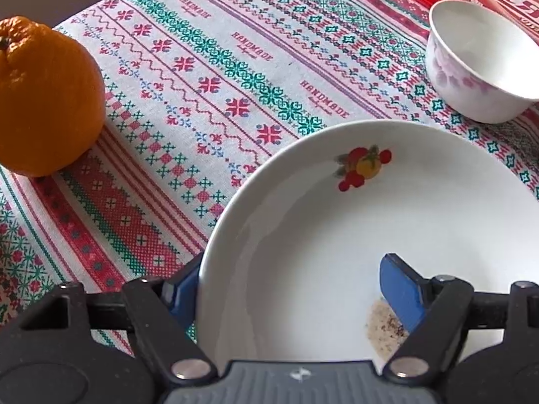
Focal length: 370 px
Edge to edge, the fruit motif at (360, 164) spans 0.016 m.
Measured along its longest side, the fruit motif at (360, 164) is about 0.028 m.
Between the fruit motif at (360, 164) and the white bowl at (485, 66), the object deeper in the scene is the white bowl.
